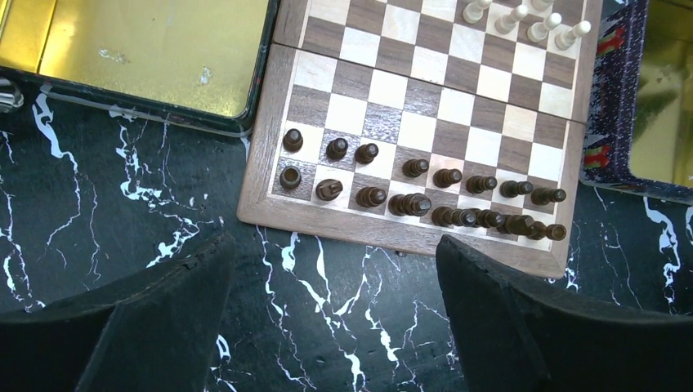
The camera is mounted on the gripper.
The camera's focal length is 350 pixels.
Input: Is it the surface at x=167, y=275 or the surface at x=441, y=117 that's closer to the camera?
Output: The surface at x=167, y=275
Input: Say the depth of the surface at x=416, y=61.
Output: 29.8 cm
Input: Check whether the distance from the camera to the surface at x=496, y=295 is below 22 cm. (Y/N)
Output: Y
Input: what depth is the surface at x=325, y=261 at
Output: 30.4 cm
Input: How far does the surface at x=523, y=183 lie from the point of view of this shot?
Output: 28.6 cm
